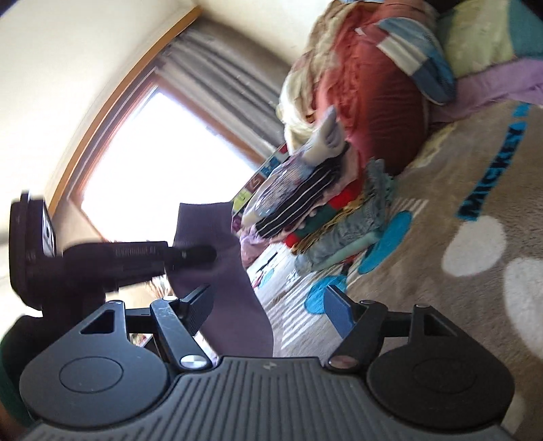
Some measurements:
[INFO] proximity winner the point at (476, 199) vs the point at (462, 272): point at (462, 272)
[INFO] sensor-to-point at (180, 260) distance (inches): 8.7
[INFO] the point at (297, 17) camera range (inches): 42.0
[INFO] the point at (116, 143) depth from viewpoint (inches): 80.4
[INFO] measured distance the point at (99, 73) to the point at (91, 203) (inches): 51.1
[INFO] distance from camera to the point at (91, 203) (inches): 84.2
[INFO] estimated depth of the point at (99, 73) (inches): 58.9
